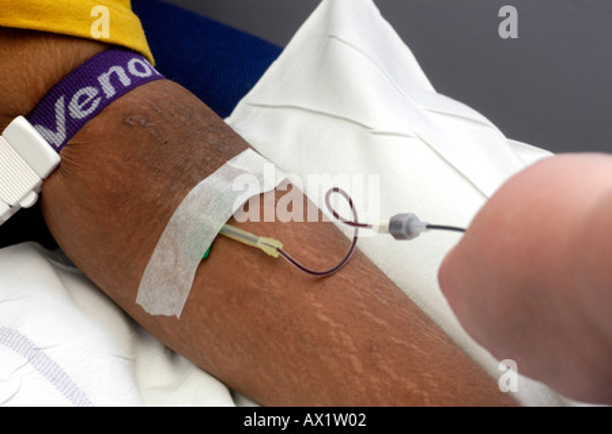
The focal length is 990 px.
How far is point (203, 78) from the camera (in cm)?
67.0
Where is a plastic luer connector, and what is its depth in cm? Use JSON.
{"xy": [252, 240], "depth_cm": 47.1}
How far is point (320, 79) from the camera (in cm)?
56.9
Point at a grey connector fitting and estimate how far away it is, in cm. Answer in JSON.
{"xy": [405, 226], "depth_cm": 42.9}
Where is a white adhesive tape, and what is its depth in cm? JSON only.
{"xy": [200, 230], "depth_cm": 47.2}
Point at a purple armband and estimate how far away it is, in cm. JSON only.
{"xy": [89, 93], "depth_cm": 50.4}
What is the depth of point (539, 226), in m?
0.35
